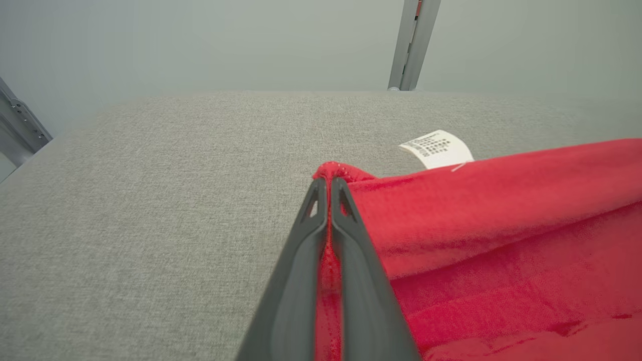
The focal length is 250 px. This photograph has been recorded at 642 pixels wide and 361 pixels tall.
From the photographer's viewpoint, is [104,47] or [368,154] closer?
[368,154]

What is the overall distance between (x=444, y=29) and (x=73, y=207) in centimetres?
68.6

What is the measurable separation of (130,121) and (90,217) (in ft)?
0.481

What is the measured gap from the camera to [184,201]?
0.604 ft

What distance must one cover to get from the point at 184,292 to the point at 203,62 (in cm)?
57.9

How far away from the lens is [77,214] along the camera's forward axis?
17.6 centimetres

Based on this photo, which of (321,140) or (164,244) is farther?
(321,140)

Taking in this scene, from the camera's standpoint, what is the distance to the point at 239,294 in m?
0.137

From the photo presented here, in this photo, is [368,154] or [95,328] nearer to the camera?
[95,328]

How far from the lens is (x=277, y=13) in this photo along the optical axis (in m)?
0.510

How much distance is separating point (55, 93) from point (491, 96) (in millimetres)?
970

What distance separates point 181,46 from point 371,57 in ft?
1.438

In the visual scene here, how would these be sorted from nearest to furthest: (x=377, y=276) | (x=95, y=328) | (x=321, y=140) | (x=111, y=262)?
(x=377, y=276), (x=95, y=328), (x=111, y=262), (x=321, y=140)

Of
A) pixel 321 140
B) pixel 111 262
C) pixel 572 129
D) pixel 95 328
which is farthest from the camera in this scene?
pixel 572 129

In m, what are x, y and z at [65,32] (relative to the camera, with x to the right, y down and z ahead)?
(-0.576, -0.308, 0.505)

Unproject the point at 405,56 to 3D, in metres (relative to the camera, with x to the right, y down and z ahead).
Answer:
(0.198, -0.273, 0.582)

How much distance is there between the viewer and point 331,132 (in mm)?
249

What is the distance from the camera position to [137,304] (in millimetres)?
132

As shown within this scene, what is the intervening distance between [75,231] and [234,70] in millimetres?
510

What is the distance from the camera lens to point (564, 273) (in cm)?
14.5

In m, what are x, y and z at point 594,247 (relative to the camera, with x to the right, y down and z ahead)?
(0.173, 0.049, 0.146)

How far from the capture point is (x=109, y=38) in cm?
52.2

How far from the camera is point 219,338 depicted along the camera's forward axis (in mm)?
122
